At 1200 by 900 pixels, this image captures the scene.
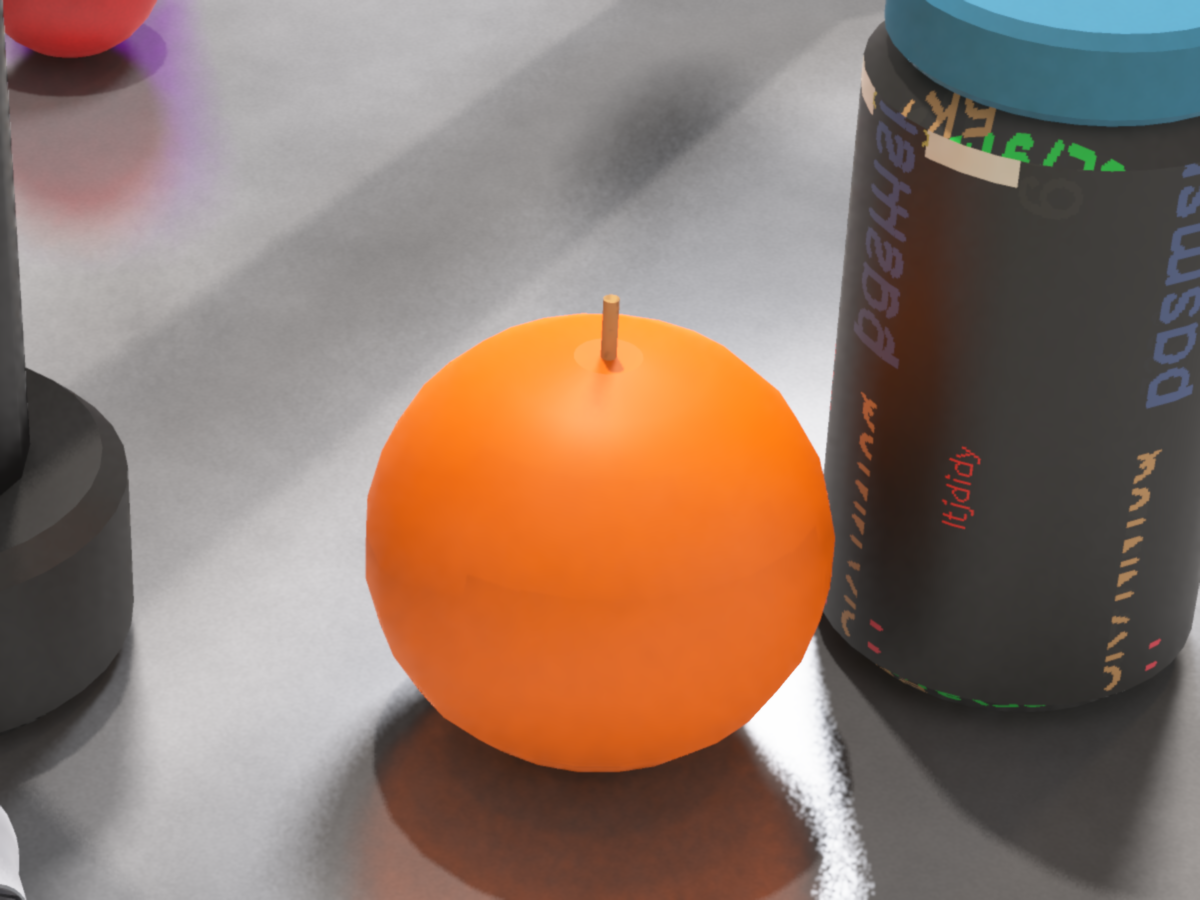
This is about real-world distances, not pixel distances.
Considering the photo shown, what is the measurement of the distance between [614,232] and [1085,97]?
8.20 inches

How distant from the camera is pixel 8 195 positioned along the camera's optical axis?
499 millimetres

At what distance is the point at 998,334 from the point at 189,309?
7.90 inches

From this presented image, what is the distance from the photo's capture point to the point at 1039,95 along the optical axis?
0.475 meters

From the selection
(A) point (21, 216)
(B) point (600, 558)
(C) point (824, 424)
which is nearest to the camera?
(B) point (600, 558)

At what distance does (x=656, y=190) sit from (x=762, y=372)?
0.246ft

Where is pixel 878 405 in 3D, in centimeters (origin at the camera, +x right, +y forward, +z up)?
(4.4, 51.6, 0.7)

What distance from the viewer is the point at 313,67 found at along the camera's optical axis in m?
0.728

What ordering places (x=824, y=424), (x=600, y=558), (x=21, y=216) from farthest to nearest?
(x=21, y=216)
(x=824, y=424)
(x=600, y=558)

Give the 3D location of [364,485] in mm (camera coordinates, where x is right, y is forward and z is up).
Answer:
(-43, 587, -6)

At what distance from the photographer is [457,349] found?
2.062 feet

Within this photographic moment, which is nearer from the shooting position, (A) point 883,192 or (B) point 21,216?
(A) point 883,192

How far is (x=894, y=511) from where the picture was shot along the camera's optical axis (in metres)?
0.521

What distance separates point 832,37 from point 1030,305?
273 millimetres

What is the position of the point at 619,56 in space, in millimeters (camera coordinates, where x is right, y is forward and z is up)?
(4, 740, 90)

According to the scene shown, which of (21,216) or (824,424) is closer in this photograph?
(824,424)

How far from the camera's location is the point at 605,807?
1.683ft

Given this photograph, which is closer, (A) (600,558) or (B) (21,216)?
(A) (600,558)

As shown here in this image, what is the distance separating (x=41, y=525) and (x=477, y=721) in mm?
76

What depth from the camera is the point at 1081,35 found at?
470mm

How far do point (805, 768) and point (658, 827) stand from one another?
0.029 metres

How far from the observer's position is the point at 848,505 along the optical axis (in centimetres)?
53.2

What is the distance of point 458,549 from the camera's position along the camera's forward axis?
0.484 metres
